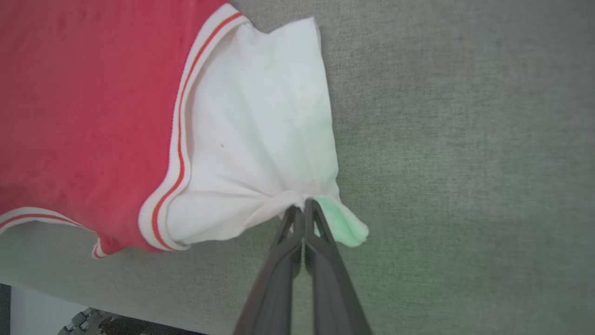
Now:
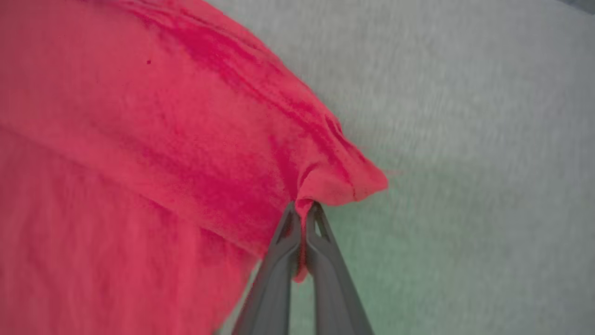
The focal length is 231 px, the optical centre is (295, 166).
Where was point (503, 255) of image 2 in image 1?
out of view
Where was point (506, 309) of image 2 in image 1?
out of view
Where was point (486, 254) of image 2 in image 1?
out of view
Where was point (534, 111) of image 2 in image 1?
out of view
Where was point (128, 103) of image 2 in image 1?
out of view
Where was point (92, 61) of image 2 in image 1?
out of view
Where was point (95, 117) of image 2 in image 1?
out of view
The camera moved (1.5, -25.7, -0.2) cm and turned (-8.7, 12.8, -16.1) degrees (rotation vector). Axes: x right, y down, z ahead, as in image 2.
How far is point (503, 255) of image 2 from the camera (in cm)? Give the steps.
Same point in image 1: out of view, so can't triangulate
Depth by eye ~ 14.0 cm
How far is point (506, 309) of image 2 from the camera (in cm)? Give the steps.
Same point in image 1: out of view, so can't triangulate
Depth by eye ~ 13.9 cm
